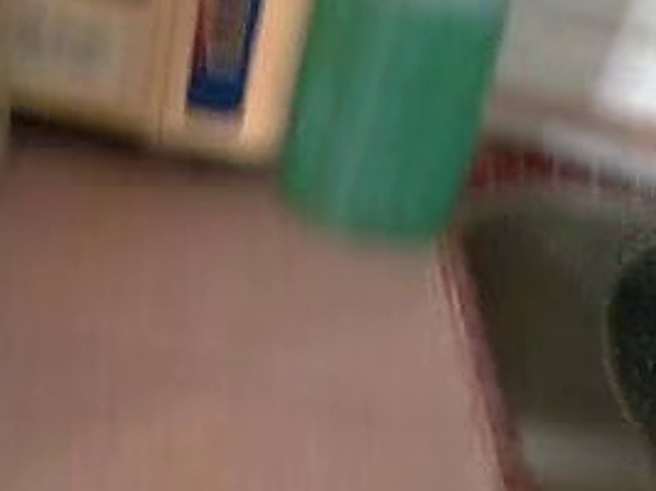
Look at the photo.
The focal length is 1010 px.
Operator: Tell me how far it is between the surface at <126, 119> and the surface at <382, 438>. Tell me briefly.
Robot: About 13.0 cm apart.
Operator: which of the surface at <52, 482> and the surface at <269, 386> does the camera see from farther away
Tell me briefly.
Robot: That's the surface at <269, 386>.
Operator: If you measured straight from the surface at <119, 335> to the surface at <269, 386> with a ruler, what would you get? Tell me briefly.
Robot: Looks like 4.0 cm.
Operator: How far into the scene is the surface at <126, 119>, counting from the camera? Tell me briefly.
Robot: Approximately 30.2 cm.
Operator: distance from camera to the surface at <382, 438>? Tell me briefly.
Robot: Looks like 23.9 cm.
